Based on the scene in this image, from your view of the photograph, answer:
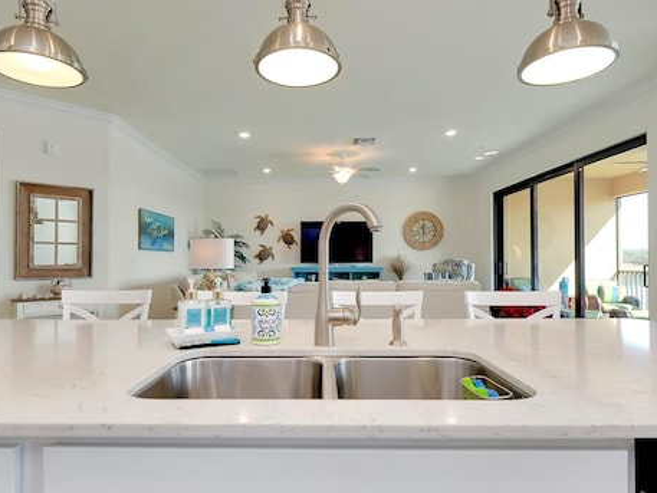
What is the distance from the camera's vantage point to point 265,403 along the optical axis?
0.70 metres

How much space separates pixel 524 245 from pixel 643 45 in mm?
3462

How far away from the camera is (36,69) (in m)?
1.46

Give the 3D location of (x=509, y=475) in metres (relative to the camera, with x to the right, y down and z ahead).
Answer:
(0.27, 0.35, 0.61)

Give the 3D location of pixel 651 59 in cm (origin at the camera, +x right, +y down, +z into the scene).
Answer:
(237, -137, 310)

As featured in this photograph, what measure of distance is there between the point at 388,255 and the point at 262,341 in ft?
21.3

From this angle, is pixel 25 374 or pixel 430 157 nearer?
pixel 25 374

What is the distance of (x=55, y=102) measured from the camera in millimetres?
3674

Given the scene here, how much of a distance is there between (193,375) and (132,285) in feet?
13.1

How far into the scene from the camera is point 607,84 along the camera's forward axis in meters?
3.52

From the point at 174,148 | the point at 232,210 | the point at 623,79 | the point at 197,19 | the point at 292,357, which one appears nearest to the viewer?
the point at 292,357

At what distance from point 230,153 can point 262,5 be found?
3.36 m

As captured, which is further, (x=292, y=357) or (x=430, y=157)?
(x=430, y=157)

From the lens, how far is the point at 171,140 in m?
4.92

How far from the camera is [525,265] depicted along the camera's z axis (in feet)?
19.5

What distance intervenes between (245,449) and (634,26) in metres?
3.34

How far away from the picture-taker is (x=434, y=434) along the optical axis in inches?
23.7

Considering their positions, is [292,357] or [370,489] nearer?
[370,489]

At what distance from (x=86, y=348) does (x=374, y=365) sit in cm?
81

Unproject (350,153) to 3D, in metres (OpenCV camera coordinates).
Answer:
(0.28, -1.28, 5.63)

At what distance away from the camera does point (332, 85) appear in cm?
341

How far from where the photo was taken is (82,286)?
3.87 m

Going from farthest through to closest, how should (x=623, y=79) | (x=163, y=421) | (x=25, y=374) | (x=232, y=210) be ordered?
(x=232, y=210), (x=623, y=79), (x=25, y=374), (x=163, y=421)
